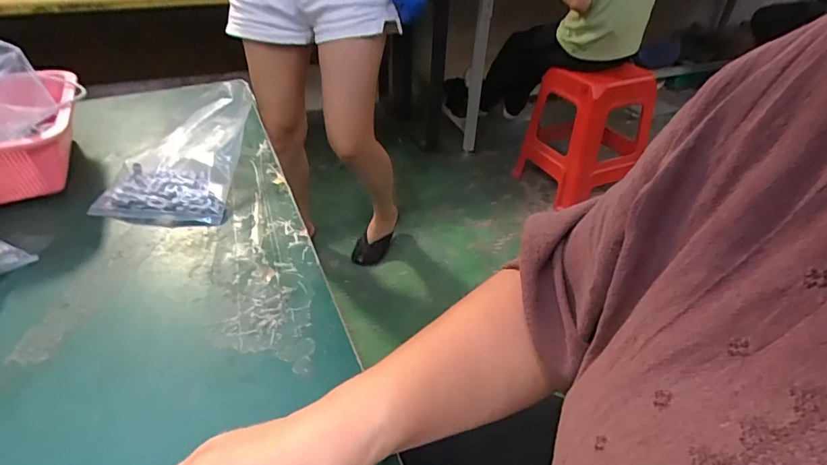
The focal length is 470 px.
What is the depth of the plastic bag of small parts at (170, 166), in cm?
53.1
